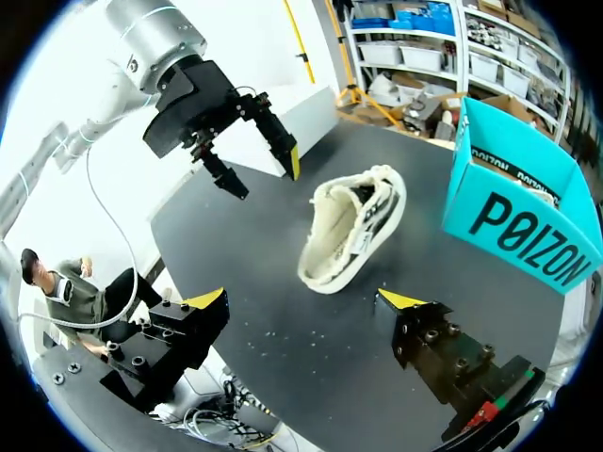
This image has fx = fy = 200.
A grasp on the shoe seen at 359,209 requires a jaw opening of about 12 cm.
